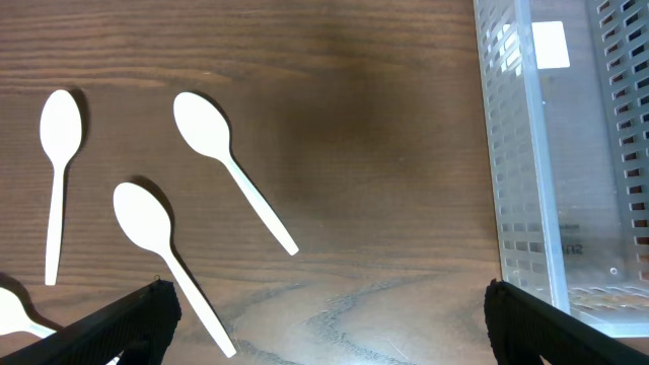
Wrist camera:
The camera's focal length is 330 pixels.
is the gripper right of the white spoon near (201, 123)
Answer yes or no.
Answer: Yes
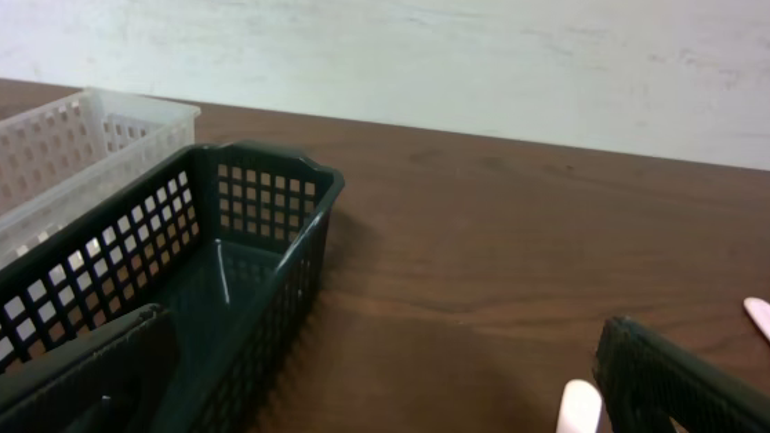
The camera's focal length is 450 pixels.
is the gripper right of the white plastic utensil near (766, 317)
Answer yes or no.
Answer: No
